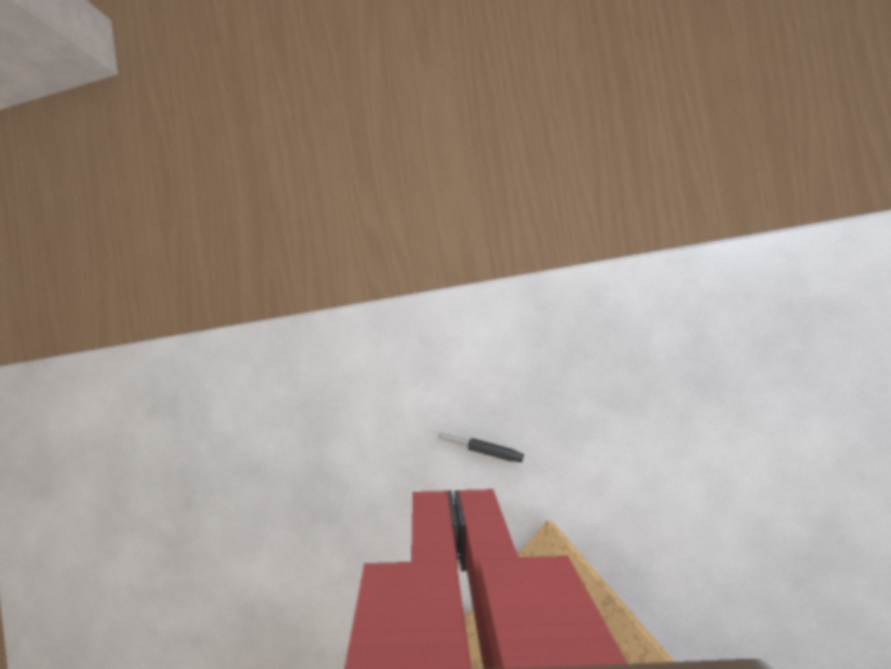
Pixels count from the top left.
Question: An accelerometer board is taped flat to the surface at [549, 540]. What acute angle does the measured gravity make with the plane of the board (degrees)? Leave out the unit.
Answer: 45

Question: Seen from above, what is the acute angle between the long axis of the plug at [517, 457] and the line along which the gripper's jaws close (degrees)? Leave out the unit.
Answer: 15

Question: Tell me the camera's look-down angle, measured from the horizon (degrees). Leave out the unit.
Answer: 80

